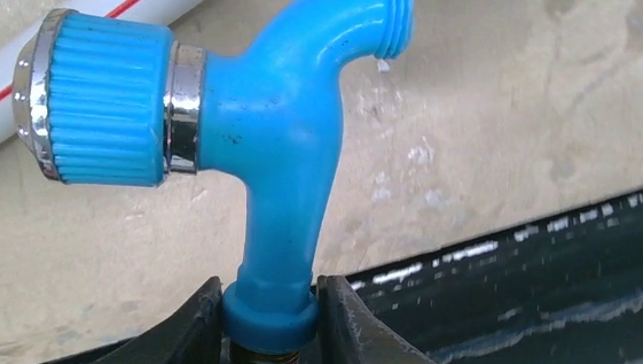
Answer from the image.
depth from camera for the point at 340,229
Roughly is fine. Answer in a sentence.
The point at 340,229 appears at a camera distance of 236 millimeters.
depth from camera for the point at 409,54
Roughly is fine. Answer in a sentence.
The point at 409,54 appears at a camera distance of 209 millimeters.
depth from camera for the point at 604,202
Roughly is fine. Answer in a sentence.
The point at 604,202 appears at a camera distance of 256 millimeters.
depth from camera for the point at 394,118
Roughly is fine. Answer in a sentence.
The point at 394,118 appears at a camera distance of 219 millimeters.
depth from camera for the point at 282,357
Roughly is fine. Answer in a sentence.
The point at 282,357 appears at a camera distance of 127 millimeters.
